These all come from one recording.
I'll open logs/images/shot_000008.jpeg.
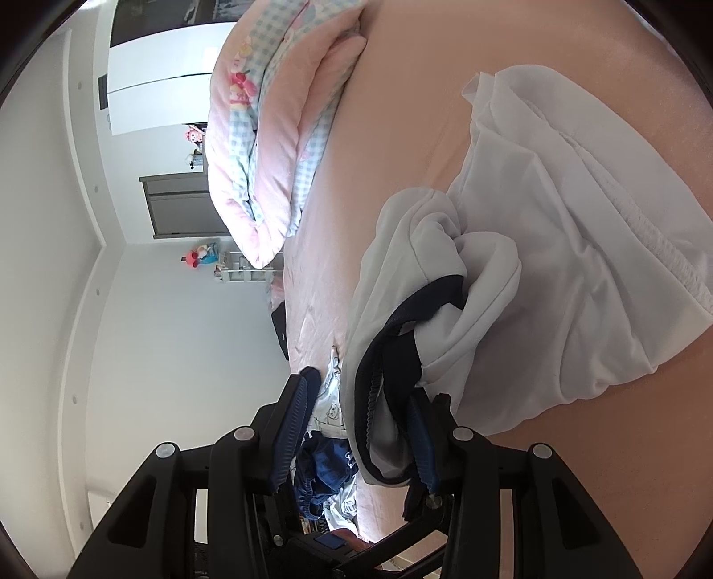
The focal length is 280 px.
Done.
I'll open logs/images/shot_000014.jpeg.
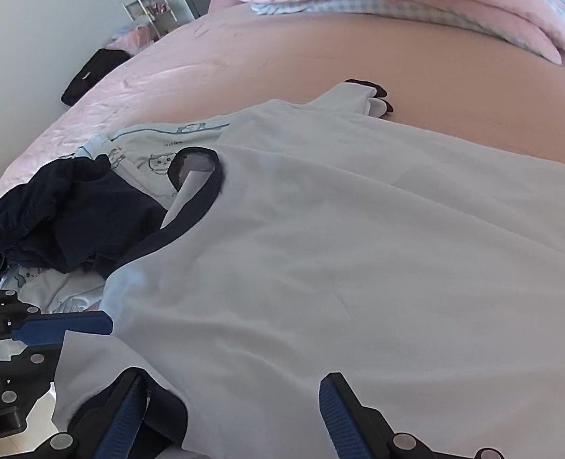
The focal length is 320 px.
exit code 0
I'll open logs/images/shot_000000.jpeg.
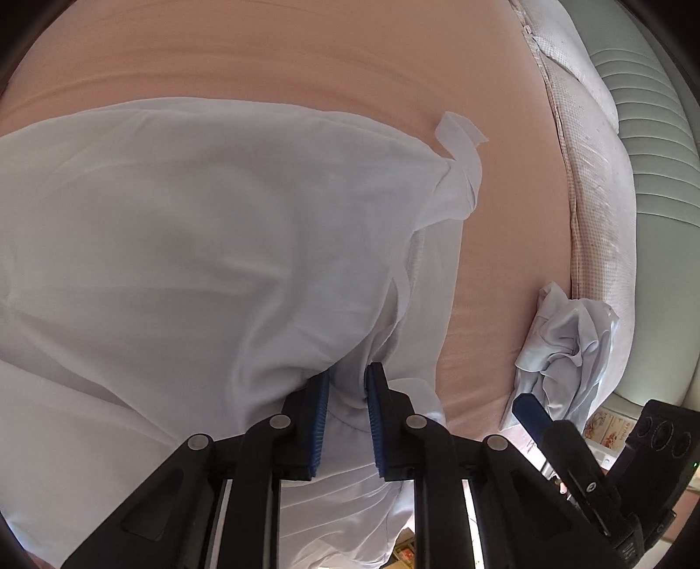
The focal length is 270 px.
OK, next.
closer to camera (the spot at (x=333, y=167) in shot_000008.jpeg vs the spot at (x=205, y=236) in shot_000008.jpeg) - the spot at (x=333, y=167) in shot_000008.jpeg
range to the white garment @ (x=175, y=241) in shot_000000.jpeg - 94 millimeters
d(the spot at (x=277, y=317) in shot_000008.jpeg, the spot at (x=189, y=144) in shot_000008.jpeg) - 1681 millimeters
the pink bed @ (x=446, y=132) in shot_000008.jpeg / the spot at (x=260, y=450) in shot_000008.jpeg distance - 266 millimeters
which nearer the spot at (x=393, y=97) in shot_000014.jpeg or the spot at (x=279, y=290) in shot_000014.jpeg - the spot at (x=279, y=290) in shot_000014.jpeg
